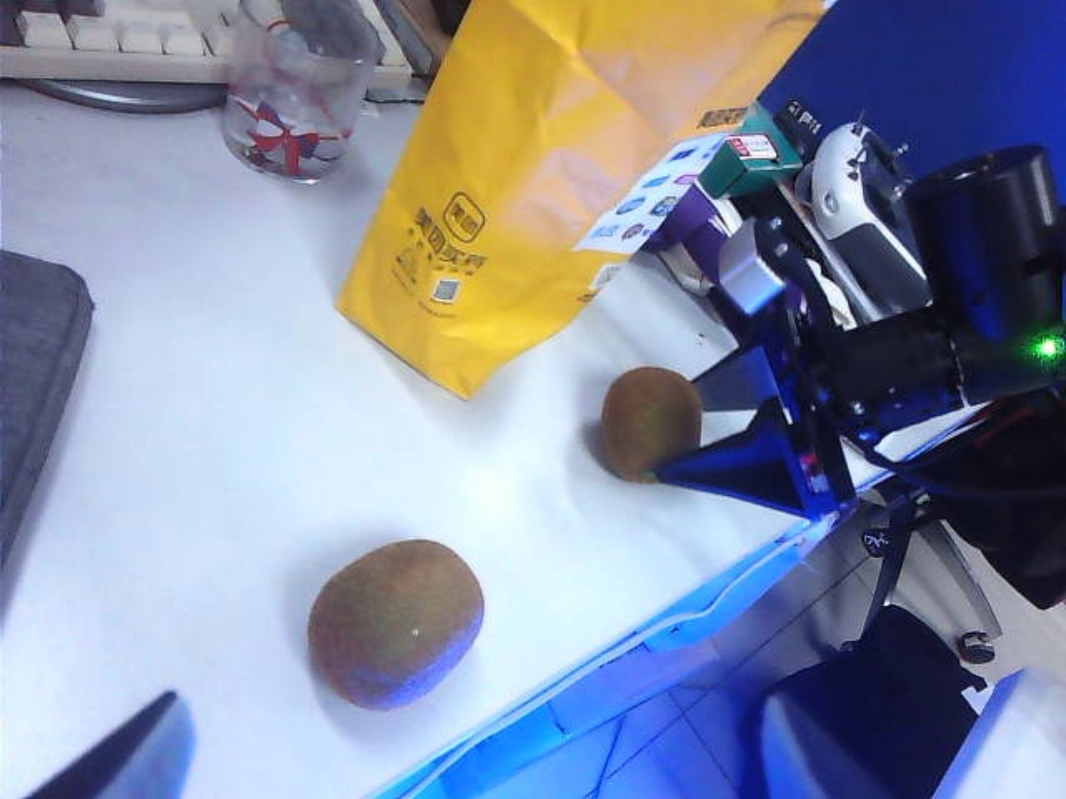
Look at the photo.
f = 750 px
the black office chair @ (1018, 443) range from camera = 123 centimeters
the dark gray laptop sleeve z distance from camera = 33 centimeters
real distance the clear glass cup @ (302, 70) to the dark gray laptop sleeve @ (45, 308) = 19 centimeters
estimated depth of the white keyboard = 43 centimeters
